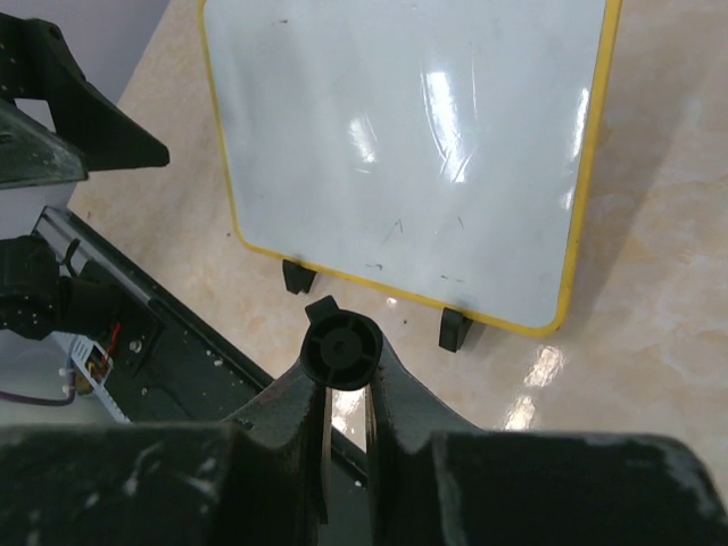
how far away is the spot at (x=424, y=114) from the camera in this shot
Answer in a sentence. Answer: It's 10.1 inches away.
Which lies at a shorter distance from the camera: the spot at (x=247, y=462) or the spot at (x=537, y=403)? Answer in a sentence. Answer: I'd say the spot at (x=247, y=462).
Tell me the distance from the camera to the spot at (x=394, y=47). Answer in a sentence. Answer: I'd say 9.8 inches.
What's the z-distance of the spot at (x=564, y=280) from the camera? Tell me briefly. Answer: 9.7 inches, roughly.
